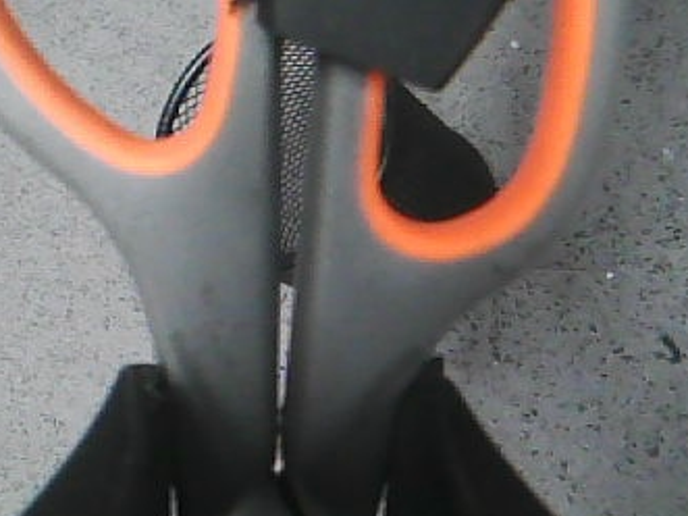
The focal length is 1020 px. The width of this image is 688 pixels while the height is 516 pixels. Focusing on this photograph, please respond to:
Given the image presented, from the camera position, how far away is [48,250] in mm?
471

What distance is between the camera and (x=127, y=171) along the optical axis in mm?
102

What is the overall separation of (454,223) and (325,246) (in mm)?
14

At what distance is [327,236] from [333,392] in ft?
0.057

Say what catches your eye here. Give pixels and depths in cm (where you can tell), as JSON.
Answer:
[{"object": "bucket", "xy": [296, 115]}, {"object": "scissors", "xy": [244, 263], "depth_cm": 10.7}]

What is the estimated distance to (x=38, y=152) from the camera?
101 mm

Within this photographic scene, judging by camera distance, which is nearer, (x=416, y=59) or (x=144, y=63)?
(x=416, y=59)

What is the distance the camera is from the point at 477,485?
91mm

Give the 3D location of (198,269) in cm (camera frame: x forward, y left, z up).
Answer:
(10.7, 1.5, -0.1)

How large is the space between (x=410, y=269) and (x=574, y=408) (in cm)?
25.6

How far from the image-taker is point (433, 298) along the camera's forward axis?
0.354ft

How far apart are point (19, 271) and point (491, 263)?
40.6cm

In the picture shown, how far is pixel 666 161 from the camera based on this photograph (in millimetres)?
354

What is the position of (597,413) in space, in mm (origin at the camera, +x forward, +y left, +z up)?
(345, -82, -49)

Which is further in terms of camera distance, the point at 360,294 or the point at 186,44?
the point at 186,44

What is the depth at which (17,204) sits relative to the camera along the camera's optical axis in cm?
48.8

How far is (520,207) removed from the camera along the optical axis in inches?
4.14

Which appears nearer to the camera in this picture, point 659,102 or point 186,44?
point 659,102
